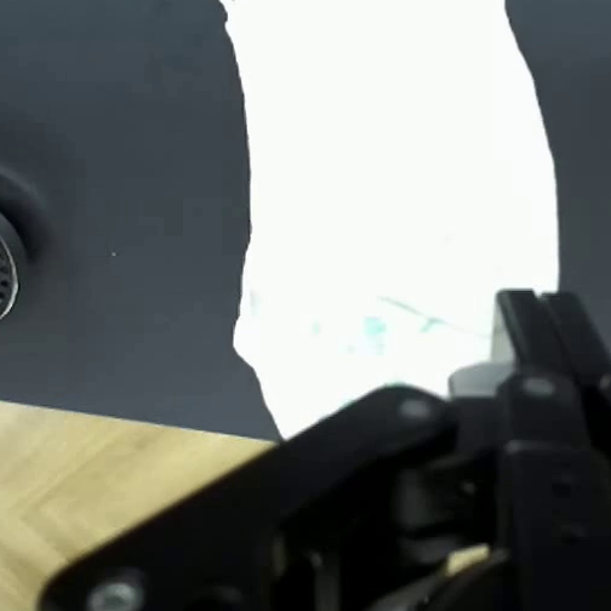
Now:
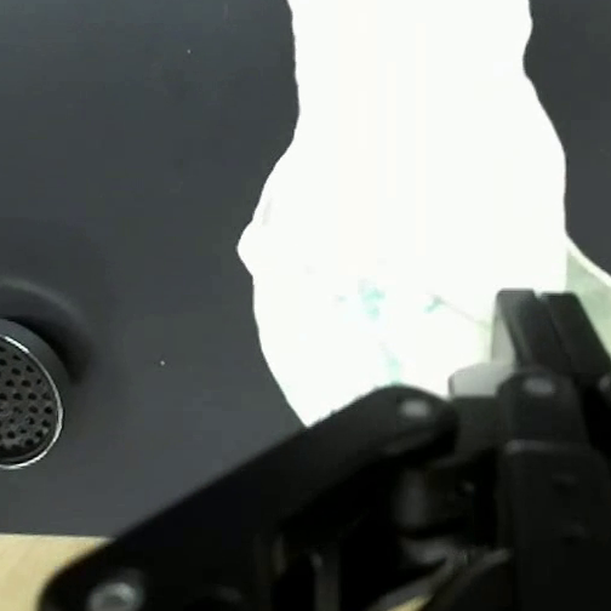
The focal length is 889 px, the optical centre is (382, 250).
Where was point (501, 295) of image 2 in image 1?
moved
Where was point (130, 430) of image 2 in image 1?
[78, 311]
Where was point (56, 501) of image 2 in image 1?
[3, 367]
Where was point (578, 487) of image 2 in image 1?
on the gripper
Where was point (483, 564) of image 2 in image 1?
on the gripper
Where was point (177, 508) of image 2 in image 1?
on the gripper
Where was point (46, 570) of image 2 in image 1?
out of view
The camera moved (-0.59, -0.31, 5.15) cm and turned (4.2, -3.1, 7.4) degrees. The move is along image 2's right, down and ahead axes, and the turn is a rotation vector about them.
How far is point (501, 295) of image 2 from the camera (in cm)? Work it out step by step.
In image 1: it moved, so can't triangulate
Estimated depth ≈ 16.5 cm
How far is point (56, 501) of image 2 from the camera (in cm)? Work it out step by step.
In image 1: (3, 367)
Lens distortion: small
With the camera's turn undone = (3, 367) rotated by (-4.2, 3.1, -7.4) degrees = (76, 475)
Disparity in y = 475 − 501 = -26 px
Pixels from centre = 475 − 250 = 225 px
Depth = (focal length × move down − pixels from centre × move ahead) ÷ disparity = (889 × (-0.31) − 225 × 5.15) ÷ (-26) = (-275.59 − 1158.75) ÷ (-26) = -1434.34 ÷ (-26) = 55.2 cm
